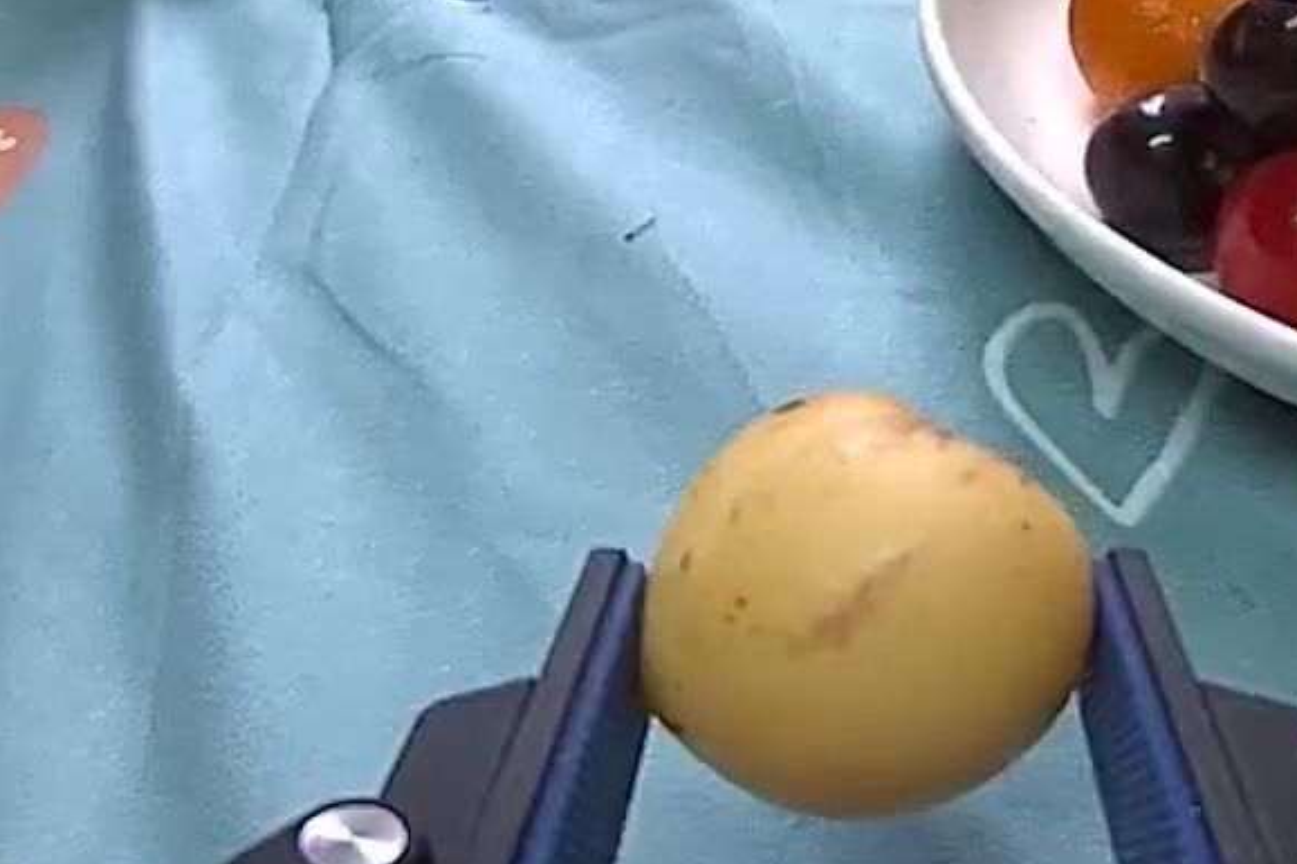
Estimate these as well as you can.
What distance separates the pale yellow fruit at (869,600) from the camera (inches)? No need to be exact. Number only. 4
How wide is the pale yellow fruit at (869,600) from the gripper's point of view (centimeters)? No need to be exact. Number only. 4
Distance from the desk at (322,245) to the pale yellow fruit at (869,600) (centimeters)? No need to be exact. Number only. 21
